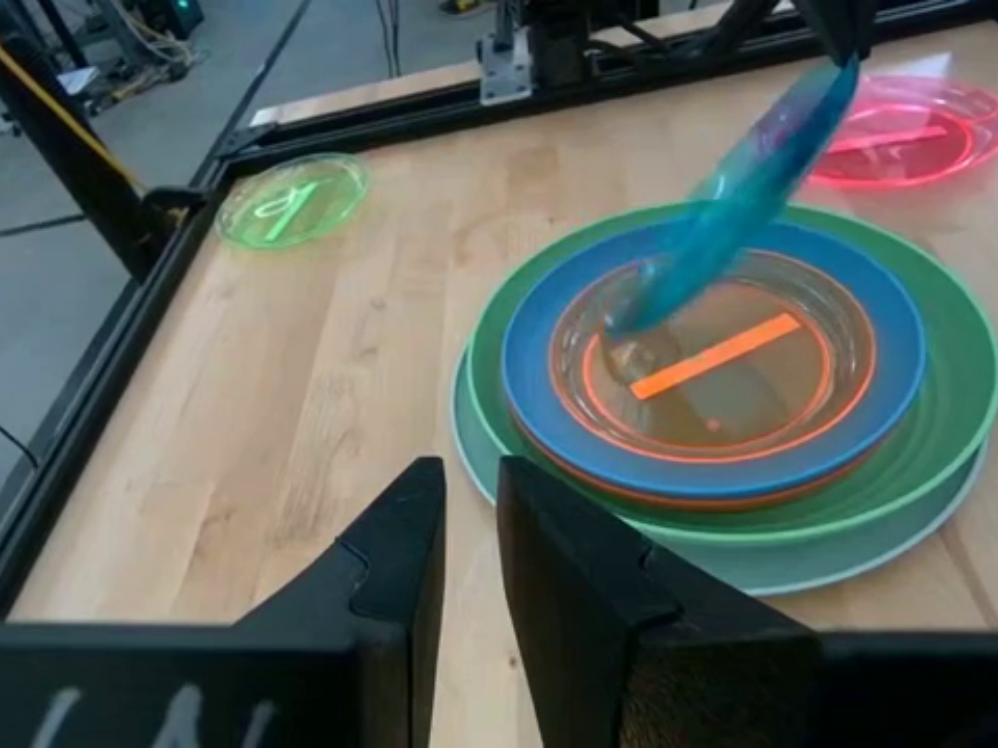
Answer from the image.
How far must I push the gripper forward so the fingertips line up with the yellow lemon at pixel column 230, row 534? I can't tell, because I don't see any yellow lemon.
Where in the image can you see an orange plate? column 701, row 375
